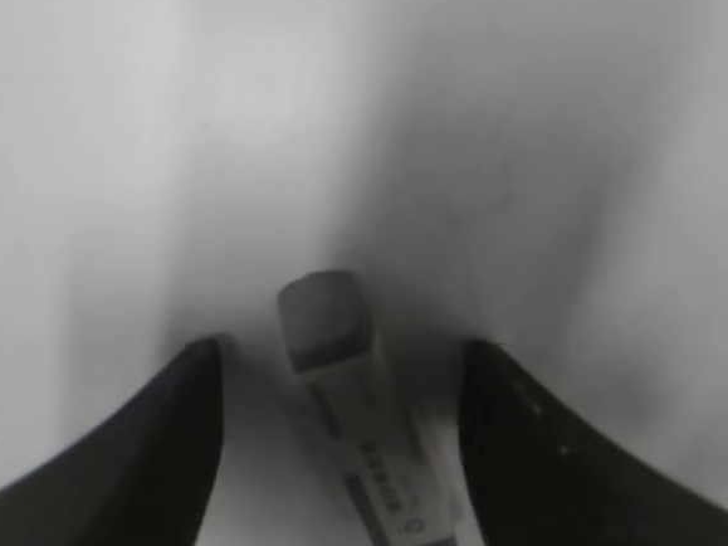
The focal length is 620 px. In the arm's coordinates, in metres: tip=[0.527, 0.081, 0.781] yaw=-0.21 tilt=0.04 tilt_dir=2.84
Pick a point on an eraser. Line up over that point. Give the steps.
Eraser: pixel (345, 383)
Going straight down, the gripper lands at: (340, 405)
Gap right in the image ≈ 0.000 m
Gap up in the image ≈ 0.005 m
Image right, in the arm's axes = (cos(yaw), sin(yaw)) = (cos(-0.21), sin(-0.21)) = (0.978, -0.208)
Image up, in the arm's axes = (-sin(yaw), cos(yaw)) = (0.208, 0.978)
Move = gap right × image right + gap up × image up = 0.000 × (0.978, -0.208) + 0.005 × (0.208, 0.978) = (0.001, 0.005) m
Target = tip + move = (0.527, 0.081) + (0.001, 0.005) = (0.528, 0.086) m
Length of the move = √(0.001² + 0.005²) = 0.005 m
Lined up before the move (within 0.02 m)? 0.005 < 0.02, so yes
